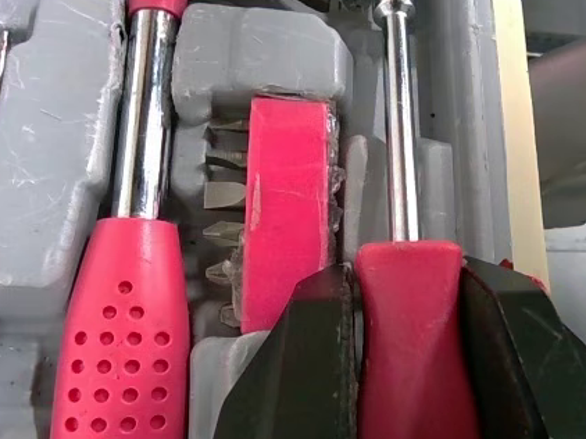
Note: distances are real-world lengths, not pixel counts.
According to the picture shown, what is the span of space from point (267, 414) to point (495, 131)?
3.20 inches

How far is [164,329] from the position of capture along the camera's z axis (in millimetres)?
101

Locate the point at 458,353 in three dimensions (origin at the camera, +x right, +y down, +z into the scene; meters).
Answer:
(0.026, 0.021, 0.081)

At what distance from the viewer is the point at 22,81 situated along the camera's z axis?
0.364ft

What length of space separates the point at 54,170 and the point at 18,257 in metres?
0.017

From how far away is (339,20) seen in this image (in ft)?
0.426

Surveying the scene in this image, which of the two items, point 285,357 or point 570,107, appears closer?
point 285,357

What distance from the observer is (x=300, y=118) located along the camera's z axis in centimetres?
11.0

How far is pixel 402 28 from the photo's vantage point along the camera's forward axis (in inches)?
4.56

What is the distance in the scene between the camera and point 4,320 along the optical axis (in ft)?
0.340

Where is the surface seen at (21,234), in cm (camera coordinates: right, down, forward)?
(-4.9, 0.3, 10.5)

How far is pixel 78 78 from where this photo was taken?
0.113 m

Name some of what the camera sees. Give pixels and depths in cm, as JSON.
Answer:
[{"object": "pink bit holder", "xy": [289, 197], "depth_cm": 10.8}, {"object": "pink screwdriver", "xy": [393, 57], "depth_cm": 11.5}, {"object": "hammer", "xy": [117, 364], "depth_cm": 9.7}]

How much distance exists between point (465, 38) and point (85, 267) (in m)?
0.091

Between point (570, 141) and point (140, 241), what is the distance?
20.6 cm

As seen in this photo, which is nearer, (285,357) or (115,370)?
(285,357)

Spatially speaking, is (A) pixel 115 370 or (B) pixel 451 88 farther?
(B) pixel 451 88

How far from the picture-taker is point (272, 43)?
0.113 metres
